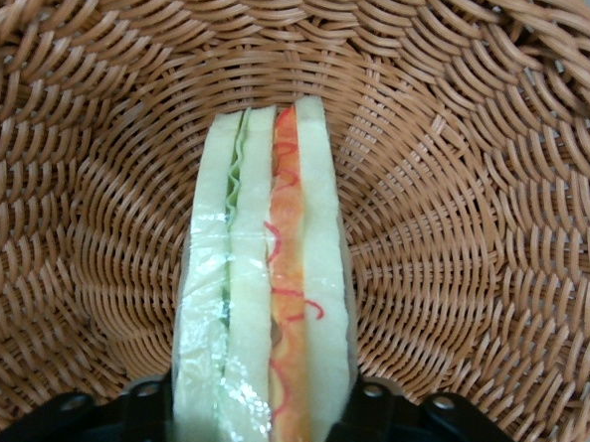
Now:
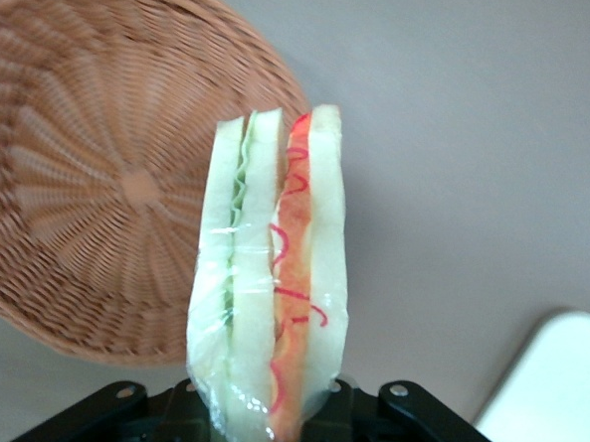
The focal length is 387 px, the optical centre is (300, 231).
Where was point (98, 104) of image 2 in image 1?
hidden
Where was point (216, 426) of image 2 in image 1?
moved
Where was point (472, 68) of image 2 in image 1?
out of view
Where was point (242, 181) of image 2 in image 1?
moved
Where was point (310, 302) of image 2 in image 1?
moved
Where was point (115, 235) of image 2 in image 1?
hidden
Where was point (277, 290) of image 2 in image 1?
moved
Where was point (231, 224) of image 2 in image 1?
moved
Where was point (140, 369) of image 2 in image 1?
out of view
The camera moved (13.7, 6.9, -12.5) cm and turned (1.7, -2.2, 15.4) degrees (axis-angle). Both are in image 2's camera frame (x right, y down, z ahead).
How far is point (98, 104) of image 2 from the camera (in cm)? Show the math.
Same point in image 1: hidden, so can't triangulate
Estimated depth ≈ 30.2 cm
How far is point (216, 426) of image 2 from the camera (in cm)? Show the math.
Same point in image 1: it moved, so can't triangulate
Estimated depth ≈ 9.8 cm
